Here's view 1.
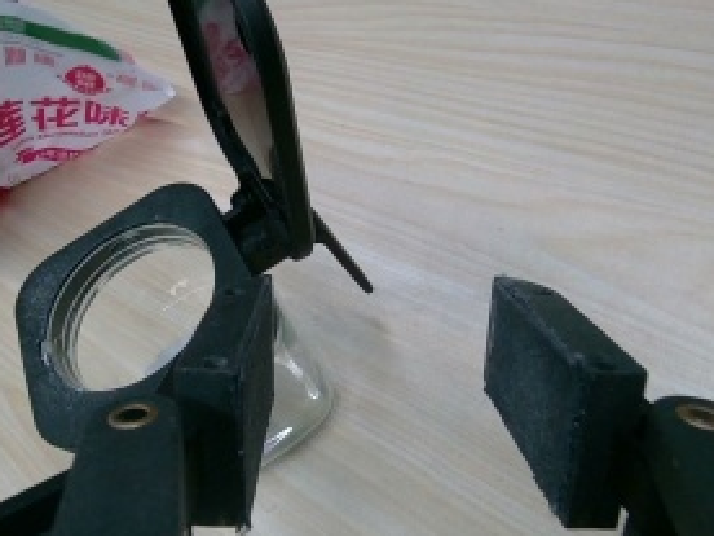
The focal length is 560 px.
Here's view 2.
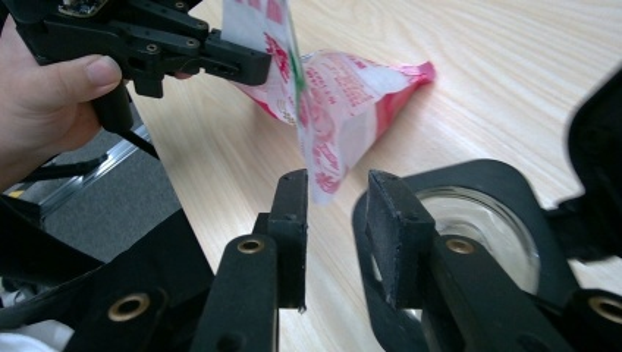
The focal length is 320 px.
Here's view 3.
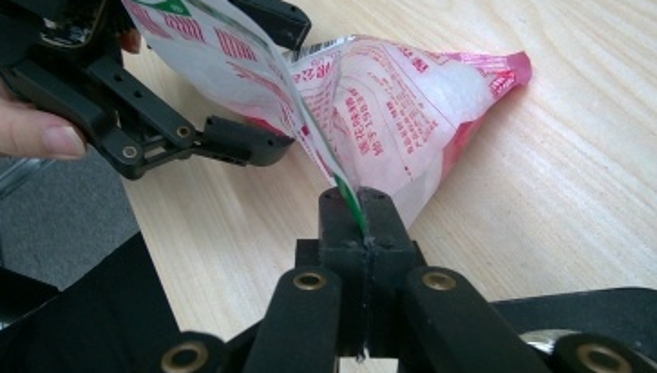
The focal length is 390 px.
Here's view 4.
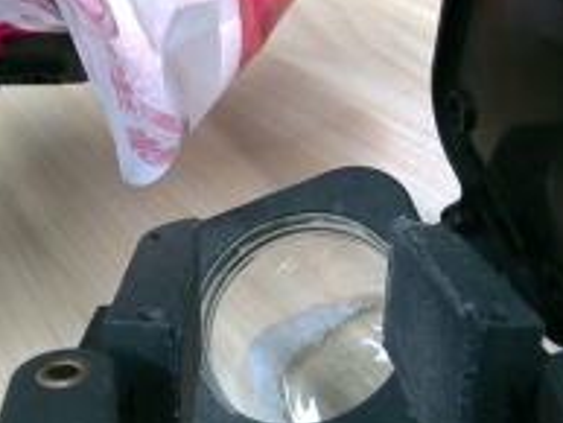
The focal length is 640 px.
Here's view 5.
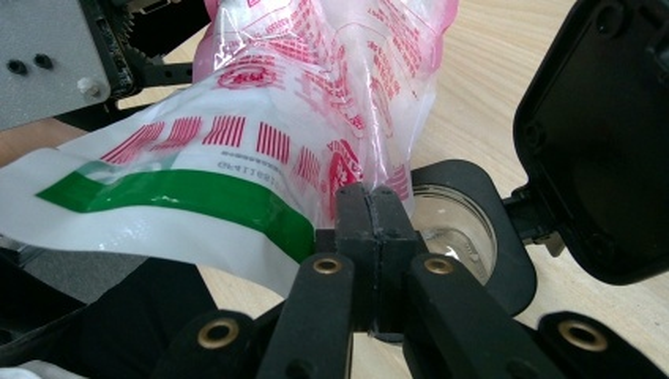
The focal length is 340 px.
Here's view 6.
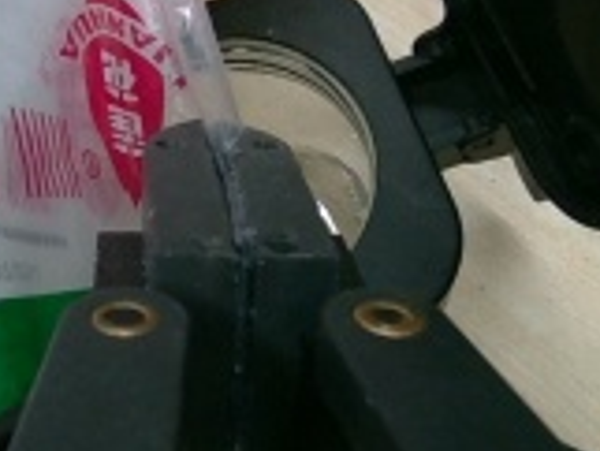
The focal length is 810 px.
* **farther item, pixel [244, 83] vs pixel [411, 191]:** pixel [244, 83]
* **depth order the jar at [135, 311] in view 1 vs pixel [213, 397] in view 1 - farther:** jar at [135, 311] in view 1
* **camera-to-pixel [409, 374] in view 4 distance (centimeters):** 9.3
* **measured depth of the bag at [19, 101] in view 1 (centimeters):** 29.3
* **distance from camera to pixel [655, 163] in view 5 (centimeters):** 8.8
